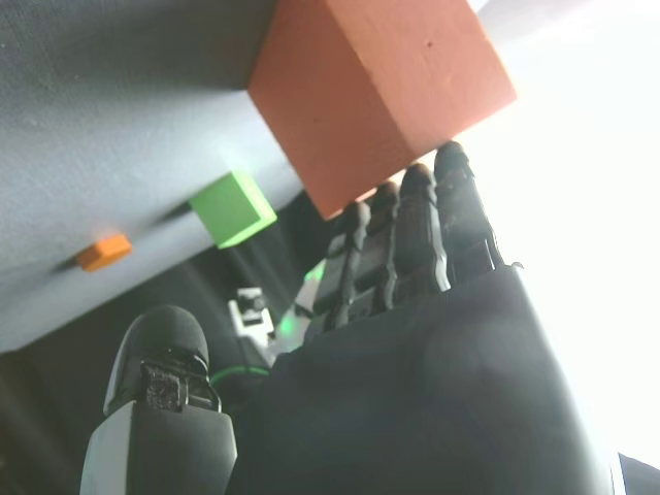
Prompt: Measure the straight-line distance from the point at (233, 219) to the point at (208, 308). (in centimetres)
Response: 56.6

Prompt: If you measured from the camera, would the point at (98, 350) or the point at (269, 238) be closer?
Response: point at (98, 350)

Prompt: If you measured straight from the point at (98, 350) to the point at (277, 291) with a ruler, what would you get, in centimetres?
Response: 43.1

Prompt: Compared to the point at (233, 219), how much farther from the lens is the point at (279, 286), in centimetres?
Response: 57.8

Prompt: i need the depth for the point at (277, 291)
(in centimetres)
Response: 96.6

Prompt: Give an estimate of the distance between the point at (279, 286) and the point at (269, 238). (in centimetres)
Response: 14.0

